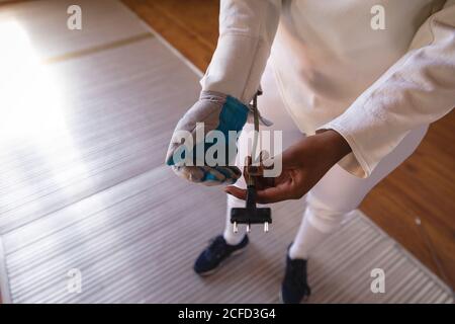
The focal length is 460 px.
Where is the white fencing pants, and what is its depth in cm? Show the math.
Pixel: (327, 190)
Opposite edges: (238, 160), (369, 190)
Apparent size = √((369 - 238)² + (190 - 160)²) = 134 px
Physical size ≈ 29.7 cm
Depth = focal length × physical size / apparent size = 460 × 29.7 / 134 = 102.0 cm
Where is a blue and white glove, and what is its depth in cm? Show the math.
Pixel: (211, 120)
Opposite edges: (190, 180), (224, 94)
Apparent size = √((224 - 190)² + (180 - 94)²) = 92 px
Physical size ≈ 16.3 cm
Depth = focal length × physical size / apparent size = 460 × 16.3 / 92 = 81.5 cm
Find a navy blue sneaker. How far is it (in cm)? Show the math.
Pixel: (216, 254)
Opposite edges: (194, 269), (247, 235)
Apparent size = √((247 - 194)² + (269 - 235)²) = 63 px
Physical size ≈ 17.8 cm
Depth = focal length × physical size / apparent size = 460 × 17.8 / 63 = 130.0 cm
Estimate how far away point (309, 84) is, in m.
0.879
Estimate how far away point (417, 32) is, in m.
0.789
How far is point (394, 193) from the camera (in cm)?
151.0
